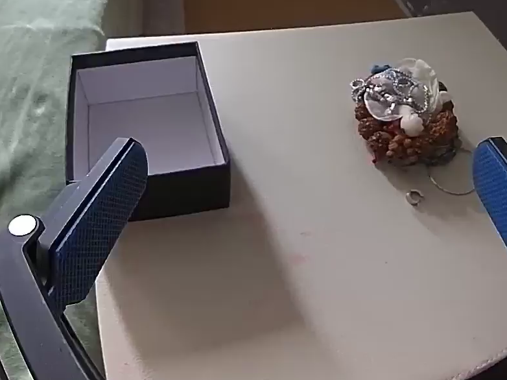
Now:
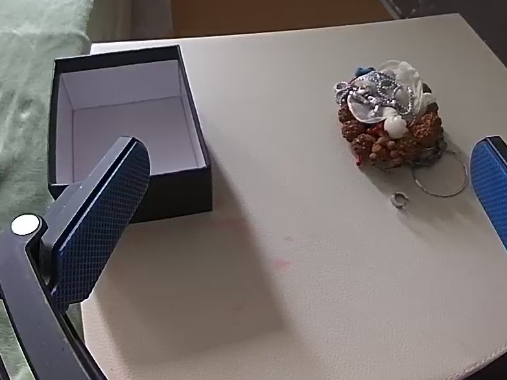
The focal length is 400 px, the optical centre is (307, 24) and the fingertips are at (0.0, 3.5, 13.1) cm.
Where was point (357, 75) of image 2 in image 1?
[373, 73]
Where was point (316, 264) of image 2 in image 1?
[333, 259]
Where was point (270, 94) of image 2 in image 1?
[287, 91]
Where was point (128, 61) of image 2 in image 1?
[146, 57]
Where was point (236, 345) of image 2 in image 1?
[253, 339]
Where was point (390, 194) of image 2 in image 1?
[405, 192]
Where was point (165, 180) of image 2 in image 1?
[182, 177]
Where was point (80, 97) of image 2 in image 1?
[96, 92]
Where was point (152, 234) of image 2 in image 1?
[168, 229]
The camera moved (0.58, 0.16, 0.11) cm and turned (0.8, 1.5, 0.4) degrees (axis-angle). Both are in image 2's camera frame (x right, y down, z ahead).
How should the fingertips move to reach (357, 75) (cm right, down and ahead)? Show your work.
Match in image 1: (373, 73)
Lens distortion: small
Corrected for the turn = (373, 73) rotated by (-0.8, -1.5, -0.4) degrees = (363, 78)
Shift in x = 363 − 357 = 6 px, too small to triangulate
Depth by eye ≈ 38.0 cm
Right of the camera = (x − centre x) × depth / focal length = (357 − 307) × 38.0 / 400 = 4.8 cm
Down from the camera = (y − centre y) × depth / focal length = (75 − 24) × 38.0 / 400 = 4.8 cm
Offset = (right, down, depth) − fingertips = (4.8, 4.8, 38.0) − (0.0, 3.5, 13.1) = (4.8, 1.3, 24.9) cm
Would the fingertips close on that exact spot? no
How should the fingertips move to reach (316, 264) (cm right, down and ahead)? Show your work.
Match in image 1: (333, 259)
Lens distortion: too large to triangulate
Depth by eye ≈ 23.4 cm
Right of the camera ≈ 0.6 cm
Down from the camera ≈ 16.1 cm
Offset = (right, down, depth) − fingertips = (0.6, 16.1, 23.4) − (0.0, 3.5, 13.1) = (0.6, 12.6, 10.3) cm
Would the fingertips close on that exact spot? no
